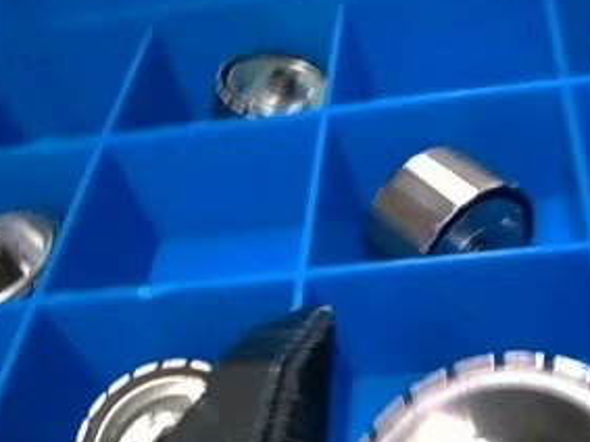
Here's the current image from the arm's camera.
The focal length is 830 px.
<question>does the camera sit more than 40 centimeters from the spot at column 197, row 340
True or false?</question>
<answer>false</answer>
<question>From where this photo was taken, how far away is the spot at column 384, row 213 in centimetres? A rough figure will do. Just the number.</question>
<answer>16</answer>
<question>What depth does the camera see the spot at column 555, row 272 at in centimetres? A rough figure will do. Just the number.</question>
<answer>14</answer>
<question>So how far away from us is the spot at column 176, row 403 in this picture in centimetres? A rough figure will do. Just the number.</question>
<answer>15</answer>
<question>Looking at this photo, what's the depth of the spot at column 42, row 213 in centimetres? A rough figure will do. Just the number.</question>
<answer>20</answer>
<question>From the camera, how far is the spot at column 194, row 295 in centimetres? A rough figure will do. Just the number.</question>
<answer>16</answer>
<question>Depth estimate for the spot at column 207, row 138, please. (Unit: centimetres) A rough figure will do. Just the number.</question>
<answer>19</answer>
